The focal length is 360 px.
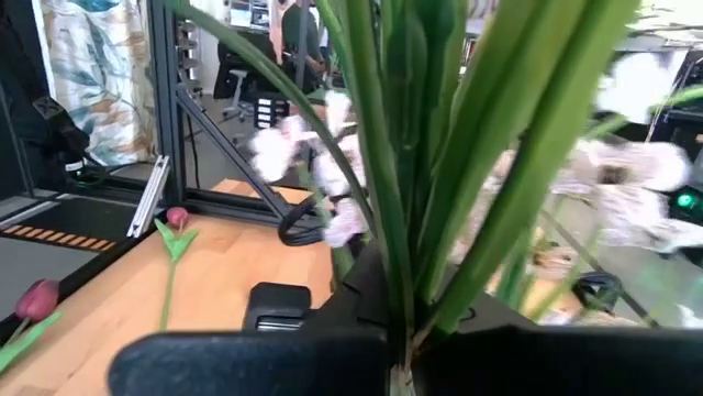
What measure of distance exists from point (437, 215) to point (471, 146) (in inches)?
0.60

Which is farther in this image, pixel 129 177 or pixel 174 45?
pixel 129 177

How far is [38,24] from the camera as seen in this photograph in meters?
2.242

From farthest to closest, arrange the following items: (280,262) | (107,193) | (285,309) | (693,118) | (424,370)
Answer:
(693,118) > (107,193) > (280,262) > (285,309) > (424,370)

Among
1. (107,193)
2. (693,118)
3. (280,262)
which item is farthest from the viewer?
(693,118)

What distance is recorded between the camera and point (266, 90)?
7.131 feet

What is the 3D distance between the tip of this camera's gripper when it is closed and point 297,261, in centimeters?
49.6

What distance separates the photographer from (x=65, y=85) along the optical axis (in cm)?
247.6

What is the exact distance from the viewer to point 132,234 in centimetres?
59.2

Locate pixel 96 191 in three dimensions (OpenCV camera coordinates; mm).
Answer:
(-516, -9, 715)

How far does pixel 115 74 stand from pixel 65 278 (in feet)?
9.869

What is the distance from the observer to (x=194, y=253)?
1.877ft

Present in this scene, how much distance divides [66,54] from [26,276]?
8.955 ft

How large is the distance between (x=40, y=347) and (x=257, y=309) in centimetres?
33.2

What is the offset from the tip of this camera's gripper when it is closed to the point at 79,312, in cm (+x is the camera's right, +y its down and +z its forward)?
(-34.0, 12.3, 31.9)

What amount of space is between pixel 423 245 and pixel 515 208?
0.020m

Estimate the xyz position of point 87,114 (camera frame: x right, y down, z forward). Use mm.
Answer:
(-1998, -616, 2673)

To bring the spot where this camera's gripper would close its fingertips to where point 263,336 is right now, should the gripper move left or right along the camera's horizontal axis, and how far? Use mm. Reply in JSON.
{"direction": "left", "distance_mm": 19}

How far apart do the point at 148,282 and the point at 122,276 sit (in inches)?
1.64

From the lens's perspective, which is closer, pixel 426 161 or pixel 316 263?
pixel 426 161

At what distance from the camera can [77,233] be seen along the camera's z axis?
578 mm

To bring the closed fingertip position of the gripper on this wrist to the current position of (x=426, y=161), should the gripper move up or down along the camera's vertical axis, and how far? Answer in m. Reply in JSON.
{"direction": "up", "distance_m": 0.026}

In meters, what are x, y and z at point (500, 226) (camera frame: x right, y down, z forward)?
(0.028, 0.006, 0.066)

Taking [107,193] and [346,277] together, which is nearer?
[346,277]

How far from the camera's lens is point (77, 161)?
71.9 cm

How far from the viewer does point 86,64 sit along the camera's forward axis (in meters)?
2.583

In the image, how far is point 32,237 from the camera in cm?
55.2
